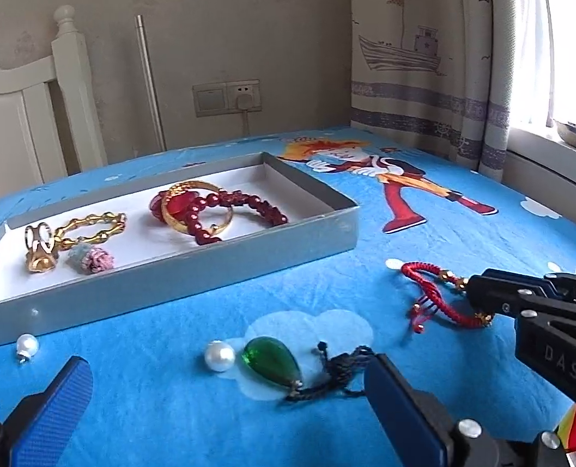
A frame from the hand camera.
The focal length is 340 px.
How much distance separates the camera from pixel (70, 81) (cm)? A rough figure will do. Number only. 65
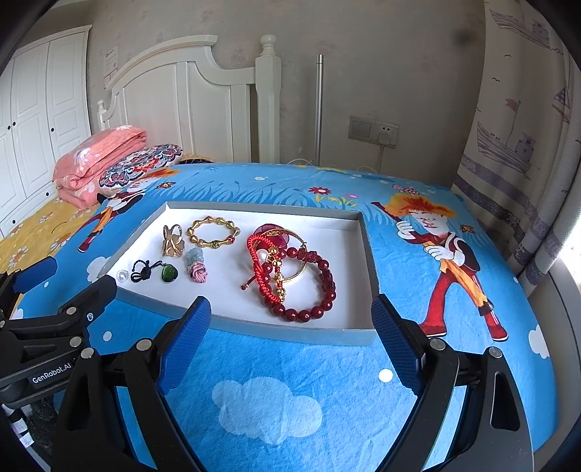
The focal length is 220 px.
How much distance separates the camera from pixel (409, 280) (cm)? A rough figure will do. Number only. 23
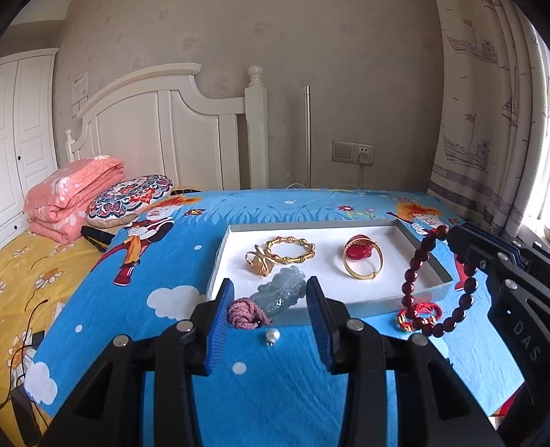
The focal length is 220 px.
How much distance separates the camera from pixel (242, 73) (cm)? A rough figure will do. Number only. 76
